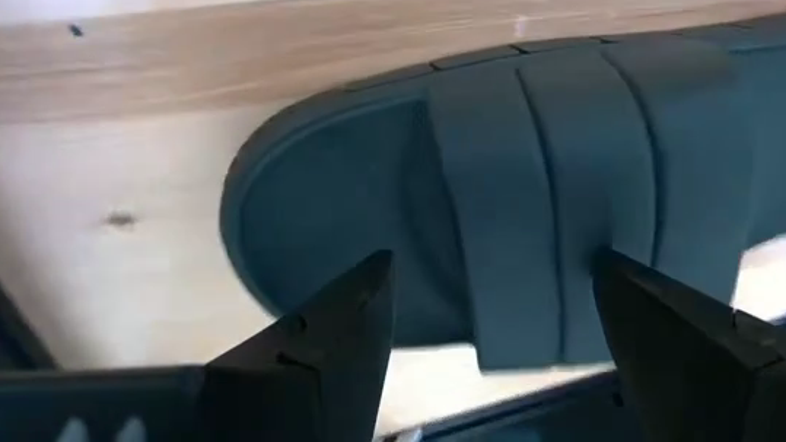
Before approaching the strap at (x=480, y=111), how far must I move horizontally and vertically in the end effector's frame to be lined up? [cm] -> The in-plane displacement from the gripper axis to the strap at (x=480, y=111) amounts to 0.4 centimeters to the left and 3.3 centimeters up.
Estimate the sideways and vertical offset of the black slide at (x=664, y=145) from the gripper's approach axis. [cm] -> The gripper should go 4.0 centimeters to the right and 2.6 centimeters up.
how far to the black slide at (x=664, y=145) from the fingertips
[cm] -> About 4.9 centimeters from the black slide at (x=664, y=145).
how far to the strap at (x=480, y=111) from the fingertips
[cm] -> About 3.7 centimeters from the strap at (x=480, y=111).
